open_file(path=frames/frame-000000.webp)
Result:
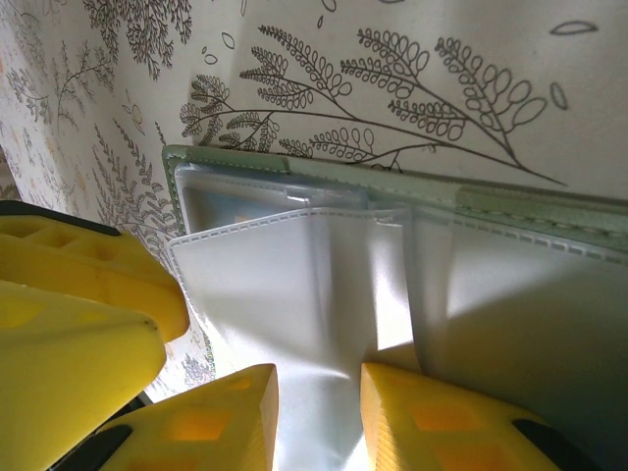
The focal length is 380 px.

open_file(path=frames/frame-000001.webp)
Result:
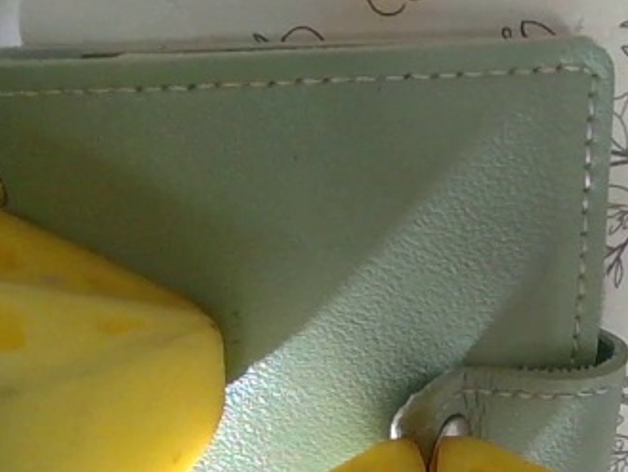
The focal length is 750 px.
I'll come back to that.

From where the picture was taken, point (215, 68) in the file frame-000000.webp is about ten centimetres away.
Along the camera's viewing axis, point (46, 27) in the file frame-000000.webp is nineteen centimetres out.
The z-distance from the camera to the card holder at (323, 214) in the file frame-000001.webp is nine centimetres.
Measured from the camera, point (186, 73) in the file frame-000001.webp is nine centimetres away.
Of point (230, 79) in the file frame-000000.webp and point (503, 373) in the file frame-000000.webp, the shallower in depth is point (503, 373) in the file frame-000000.webp.
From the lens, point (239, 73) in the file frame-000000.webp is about ten centimetres away.
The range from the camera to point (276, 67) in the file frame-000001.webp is nine centimetres.
